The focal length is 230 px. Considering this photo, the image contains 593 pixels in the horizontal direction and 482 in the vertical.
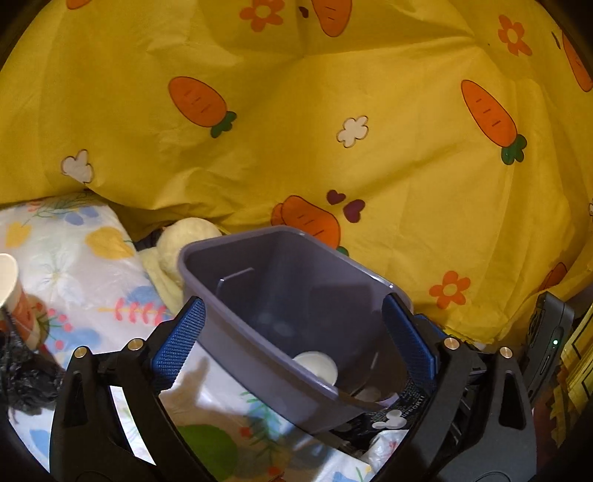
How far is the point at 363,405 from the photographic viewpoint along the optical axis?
10.9 cm

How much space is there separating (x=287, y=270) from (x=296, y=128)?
0.934 ft

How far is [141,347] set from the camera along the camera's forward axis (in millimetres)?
63

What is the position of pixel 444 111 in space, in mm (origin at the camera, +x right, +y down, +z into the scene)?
(258, -213, 276)

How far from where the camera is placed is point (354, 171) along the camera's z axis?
0.379 m

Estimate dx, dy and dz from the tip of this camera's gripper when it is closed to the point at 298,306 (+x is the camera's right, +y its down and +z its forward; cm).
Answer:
(0.8, 8.8, 25.2)

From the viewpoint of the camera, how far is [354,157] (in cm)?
37.3

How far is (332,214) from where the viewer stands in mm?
441

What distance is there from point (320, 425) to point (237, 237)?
0.732 ft

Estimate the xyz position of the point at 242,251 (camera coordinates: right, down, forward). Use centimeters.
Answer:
(-6.6, 1.9, 28.7)

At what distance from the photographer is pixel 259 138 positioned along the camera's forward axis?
0.457 metres

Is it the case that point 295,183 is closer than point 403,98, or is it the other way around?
point 403,98

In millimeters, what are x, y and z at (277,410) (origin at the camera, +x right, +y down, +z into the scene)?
(-14, 157, 159)

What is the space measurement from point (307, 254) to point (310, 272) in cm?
3.0

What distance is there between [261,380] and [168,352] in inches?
4.56

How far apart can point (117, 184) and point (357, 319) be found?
0.457m

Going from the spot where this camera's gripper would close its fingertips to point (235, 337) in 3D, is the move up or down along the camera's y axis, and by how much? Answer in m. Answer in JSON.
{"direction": "down", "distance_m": 0.043}

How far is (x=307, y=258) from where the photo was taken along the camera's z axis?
14.21 inches

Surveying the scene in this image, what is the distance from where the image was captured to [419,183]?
1.125ft

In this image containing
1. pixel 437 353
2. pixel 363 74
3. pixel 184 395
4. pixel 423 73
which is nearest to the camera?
pixel 437 353

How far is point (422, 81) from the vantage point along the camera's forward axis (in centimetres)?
28.0

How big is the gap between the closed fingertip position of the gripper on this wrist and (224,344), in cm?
9.2

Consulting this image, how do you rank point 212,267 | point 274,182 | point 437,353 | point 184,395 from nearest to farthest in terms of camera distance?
point 437,353, point 184,395, point 212,267, point 274,182

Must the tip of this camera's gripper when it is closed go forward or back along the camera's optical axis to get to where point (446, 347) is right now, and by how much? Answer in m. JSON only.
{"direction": "back", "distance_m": 0.069}

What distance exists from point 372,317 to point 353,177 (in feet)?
0.786

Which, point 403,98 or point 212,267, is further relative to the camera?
point 403,98

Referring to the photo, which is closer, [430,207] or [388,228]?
[430,207]
